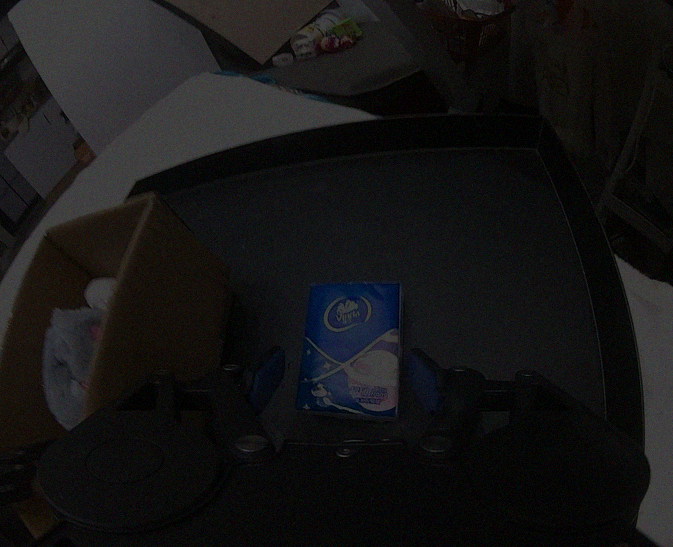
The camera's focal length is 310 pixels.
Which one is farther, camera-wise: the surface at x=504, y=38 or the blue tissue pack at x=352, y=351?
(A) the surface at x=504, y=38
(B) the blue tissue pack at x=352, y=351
(A)
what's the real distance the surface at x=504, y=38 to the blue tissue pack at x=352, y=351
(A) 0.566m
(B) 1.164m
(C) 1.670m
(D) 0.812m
(A)
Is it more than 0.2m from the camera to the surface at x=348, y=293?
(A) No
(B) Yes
(A)
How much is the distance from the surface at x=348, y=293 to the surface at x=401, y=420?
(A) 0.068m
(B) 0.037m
(A)
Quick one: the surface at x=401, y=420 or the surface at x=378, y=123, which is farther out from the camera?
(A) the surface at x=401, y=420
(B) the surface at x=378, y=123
(B)
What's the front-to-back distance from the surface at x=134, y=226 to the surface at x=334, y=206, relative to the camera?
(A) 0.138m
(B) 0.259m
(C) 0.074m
(C)
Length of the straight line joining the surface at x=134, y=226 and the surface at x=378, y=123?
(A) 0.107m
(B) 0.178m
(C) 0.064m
(B)
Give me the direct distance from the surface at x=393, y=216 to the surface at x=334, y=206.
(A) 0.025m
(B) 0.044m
(B)
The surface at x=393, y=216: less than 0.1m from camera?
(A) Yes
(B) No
(B)
